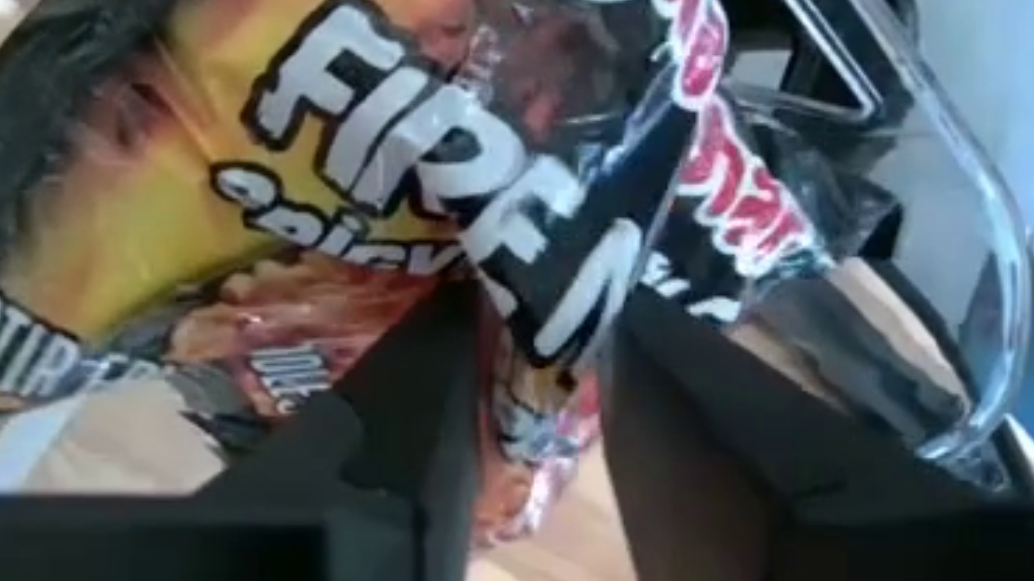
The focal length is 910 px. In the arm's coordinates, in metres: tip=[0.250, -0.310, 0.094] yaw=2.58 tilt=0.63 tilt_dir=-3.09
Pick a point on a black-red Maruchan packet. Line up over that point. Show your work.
Black-red Maruchan packet: pixel (361, 185)
Spot straight below the gripper: (544, 315)
Error right in the image ≈ -0.025 m
Error up in the image ≈ 0.016 m
Image right, in the arm's axes = (cos(yaw), sin(yaw)) = (cos(2.58), sin(2.58)) = (-0.846, 0.533)
Image up, in the arm's axes = (-sin(yaw), cos(yaw)) = (-0.533, -0.846)
Move = error right × image right + error up × image up = -0.025 × (-0.846, 0.533) + 0.016 × (-0.533, -0.846) = (0.013, -0.027) m
Target = tip + move = (0.250, -0.310) + (0.013, -0.027) = (0.263, -0.337) m
Distance to move = √(0.013² + (-0.027)²) = 0.030 m
Lined up to begin with (within 0.02 m)? 0.030 ≥ 0.02, so no
